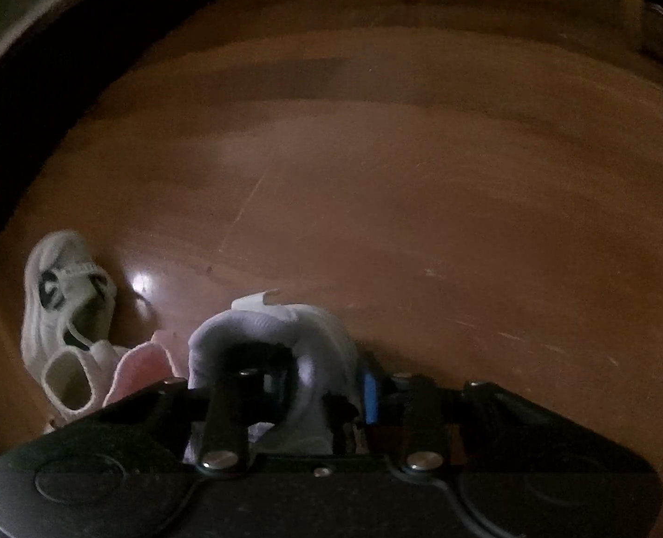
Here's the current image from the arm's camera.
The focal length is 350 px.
the spot at [149, 249] depth from viewpoint ... 11.1 inches
camera range to the spot at [320, 206] ... 9.8 inches
far object the spot at [313, 422] vs the spot at [193, 52] ... The spot at [193, 52]
